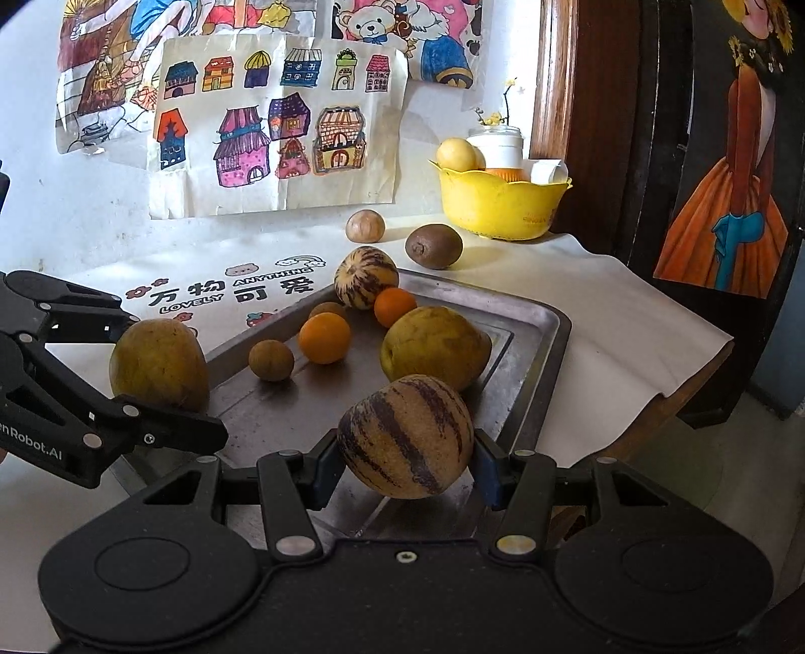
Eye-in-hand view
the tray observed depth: 0.200 metres.
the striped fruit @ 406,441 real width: 0.044 metres.
